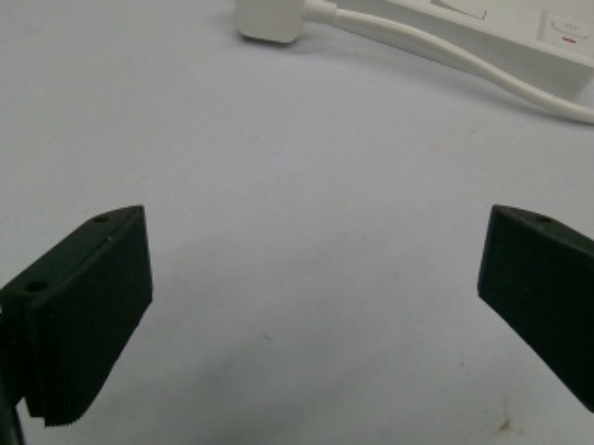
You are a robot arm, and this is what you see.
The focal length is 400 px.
Q: Need depth of point x=218, y=312 from the camera. Answer in metres.
A: 0.133 metres.
Q: Between point x=463, y=216 and point x=416, y=236, how far is it (metres)?
A: 0.025 metres.
Q: Determine whether point x=531, y=228 is positioned farther from the camera than point x=166, y=312. (Y/N)
A: N.
Q: Where along the depth axis is point x=327, y=234, counting from the camera (metres)?
A: 0.155 metres.
Q: Is point x=463, y=216 or is point x=36, y=369 the farther one from the camera?
A: Point x=463, y=216.
